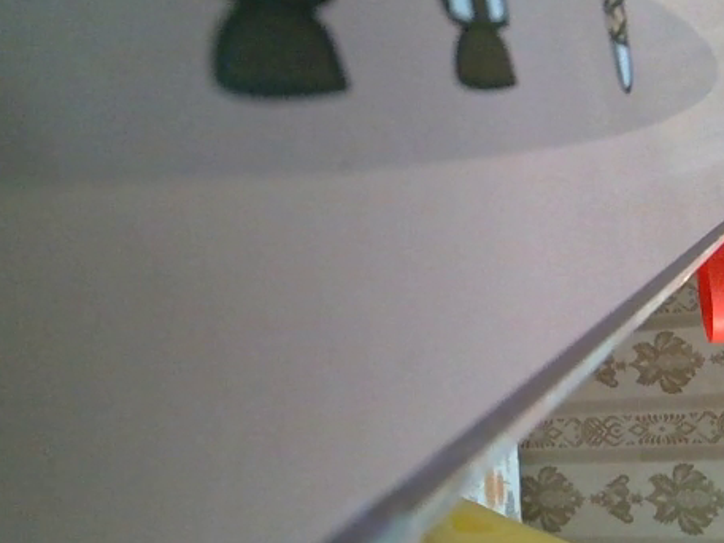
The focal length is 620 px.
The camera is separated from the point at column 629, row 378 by 65.7 centimeters.
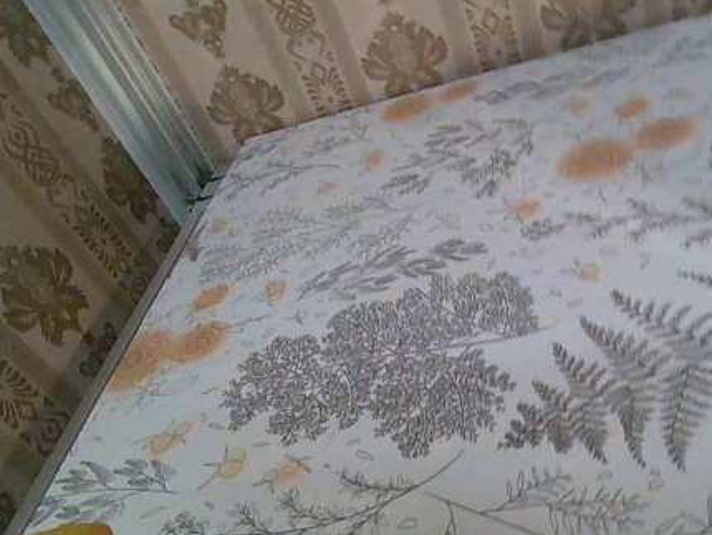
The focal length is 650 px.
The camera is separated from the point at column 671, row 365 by 23.2 centimeters.
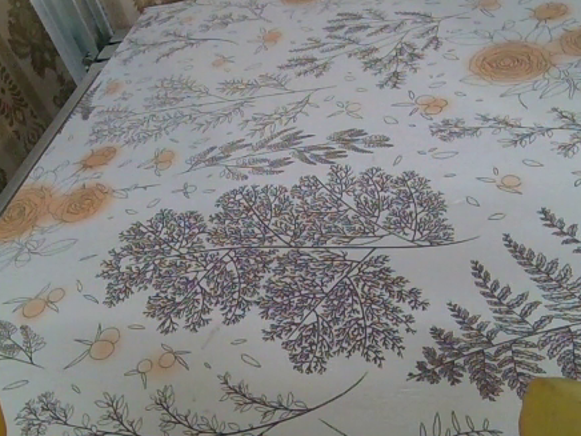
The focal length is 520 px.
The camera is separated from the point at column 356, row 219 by 22.8 centimeters.
